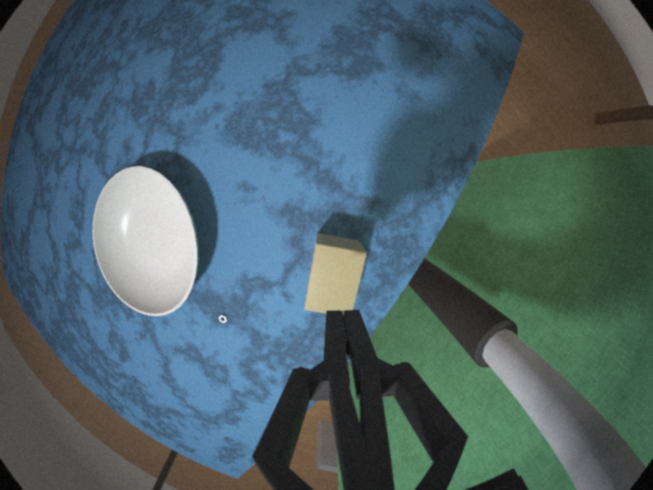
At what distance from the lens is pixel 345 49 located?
8.75 inches

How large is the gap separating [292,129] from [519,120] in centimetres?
142.1

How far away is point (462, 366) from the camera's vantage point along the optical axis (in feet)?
1.51

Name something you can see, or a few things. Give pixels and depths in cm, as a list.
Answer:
- block (335, 274): 21.9 cm
- bowl (145, 241): 26.3 cm

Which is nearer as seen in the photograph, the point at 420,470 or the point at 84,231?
the point at 84,231

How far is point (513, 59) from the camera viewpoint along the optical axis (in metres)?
0.21

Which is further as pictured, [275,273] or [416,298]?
[416,298]

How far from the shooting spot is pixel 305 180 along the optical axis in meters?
0.26

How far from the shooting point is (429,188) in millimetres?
260

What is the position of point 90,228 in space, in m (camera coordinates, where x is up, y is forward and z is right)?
(0.027, 0.259, -0.383)

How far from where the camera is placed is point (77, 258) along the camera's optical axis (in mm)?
269

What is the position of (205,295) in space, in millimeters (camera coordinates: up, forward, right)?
(-65, 283, -157)

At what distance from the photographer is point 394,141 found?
0.25 m

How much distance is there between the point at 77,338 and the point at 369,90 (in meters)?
0.73

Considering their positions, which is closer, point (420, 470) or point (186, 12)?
point (186, 12)

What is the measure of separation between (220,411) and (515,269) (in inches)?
27.32

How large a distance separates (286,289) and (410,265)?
5.96 inches

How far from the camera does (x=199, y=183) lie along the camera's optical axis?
0.25 m
